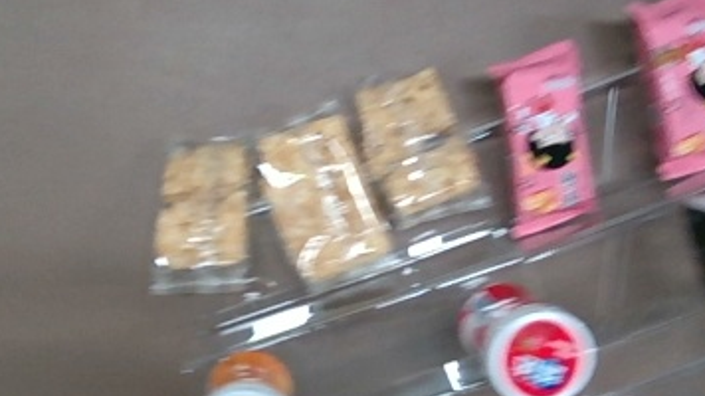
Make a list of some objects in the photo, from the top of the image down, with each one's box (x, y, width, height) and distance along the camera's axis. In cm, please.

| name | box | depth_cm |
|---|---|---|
| pink snack package | [489, 42, 107, 196] | 50.2 |
| cracker package | [354, 69, 135, 157] | 52.9 |
| cracker package | [257, 109, 135, 178] | 53.0 |
| cracker package | [151, 139, 99, 154] | 52.1 |

